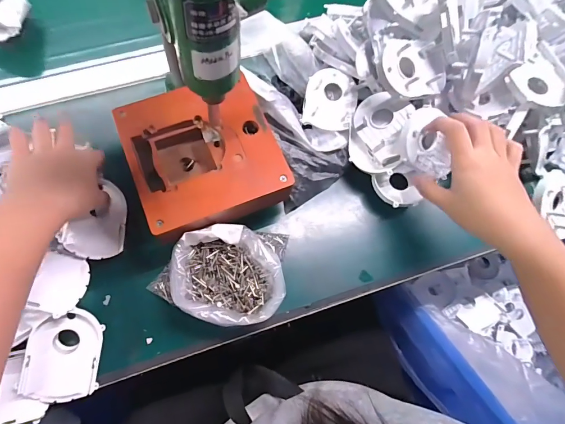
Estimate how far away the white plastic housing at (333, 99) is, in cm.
43.1
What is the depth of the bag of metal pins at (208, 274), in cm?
35.7
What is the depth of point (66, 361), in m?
0.330
